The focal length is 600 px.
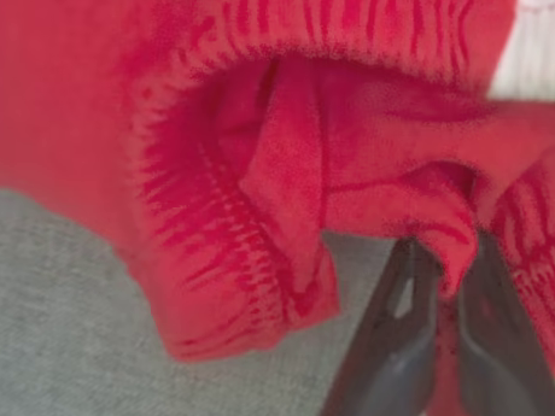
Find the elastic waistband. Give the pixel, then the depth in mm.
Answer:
(422, 15), 76 mm

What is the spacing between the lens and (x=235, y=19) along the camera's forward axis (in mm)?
83

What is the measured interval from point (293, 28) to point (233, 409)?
3.13 inches

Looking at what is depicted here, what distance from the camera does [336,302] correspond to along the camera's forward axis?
109mm

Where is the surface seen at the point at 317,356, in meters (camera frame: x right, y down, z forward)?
(0.009, 0.029, 0.121)

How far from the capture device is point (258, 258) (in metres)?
0.10

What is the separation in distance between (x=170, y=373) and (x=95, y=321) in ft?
0.06

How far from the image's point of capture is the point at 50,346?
137 millimetres

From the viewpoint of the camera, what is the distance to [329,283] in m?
0.11

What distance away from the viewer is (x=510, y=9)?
0.07 meters

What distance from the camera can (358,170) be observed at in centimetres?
9.7

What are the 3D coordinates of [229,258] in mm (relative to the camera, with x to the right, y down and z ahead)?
(-7, 8, 102)

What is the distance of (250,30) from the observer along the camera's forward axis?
0.08 m
